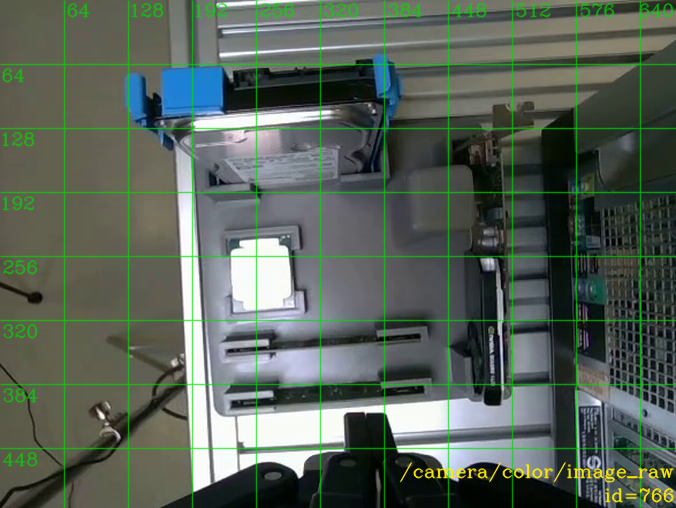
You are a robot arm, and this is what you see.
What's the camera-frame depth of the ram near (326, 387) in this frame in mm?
~330 mm
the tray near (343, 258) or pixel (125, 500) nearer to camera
The tray near (343, 258)
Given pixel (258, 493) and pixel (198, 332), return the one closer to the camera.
Pixel (258, 493)
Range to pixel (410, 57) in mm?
~346 mm
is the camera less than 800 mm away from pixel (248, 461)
Yes
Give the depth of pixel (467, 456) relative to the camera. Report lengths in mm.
~335 mm
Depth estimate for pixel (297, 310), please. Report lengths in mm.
~325 mm
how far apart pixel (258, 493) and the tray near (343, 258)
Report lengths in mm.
~249 mm
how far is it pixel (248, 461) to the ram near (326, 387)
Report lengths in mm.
~84 mm
